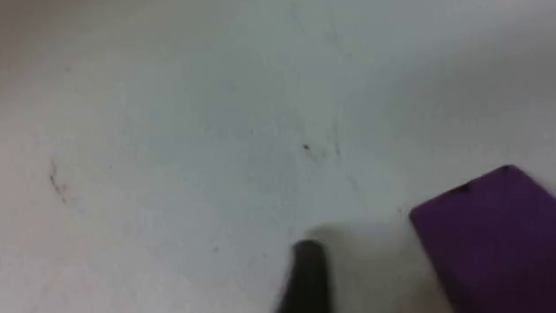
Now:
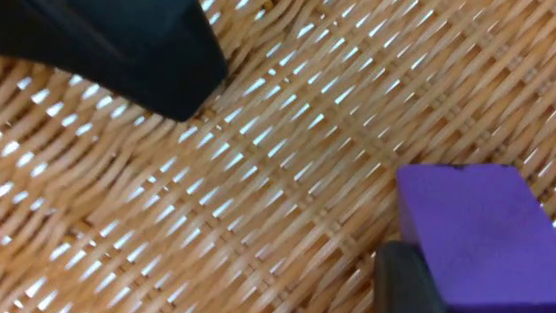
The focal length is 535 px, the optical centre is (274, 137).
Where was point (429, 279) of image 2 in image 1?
on the gripper
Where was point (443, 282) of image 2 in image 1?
moved
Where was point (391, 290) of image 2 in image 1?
on the gripper
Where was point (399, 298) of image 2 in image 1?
on the gripper
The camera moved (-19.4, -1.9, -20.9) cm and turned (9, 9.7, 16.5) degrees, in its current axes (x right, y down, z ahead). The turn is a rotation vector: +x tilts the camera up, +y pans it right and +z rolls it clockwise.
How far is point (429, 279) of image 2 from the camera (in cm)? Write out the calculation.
Match in image 1: it moves with the camera, so can't triangulate
Depth ~ 9.7 cm
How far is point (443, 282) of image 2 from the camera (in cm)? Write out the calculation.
Match in image 1: it moved, so can't triangulate
Depth ~ 9.8 cm
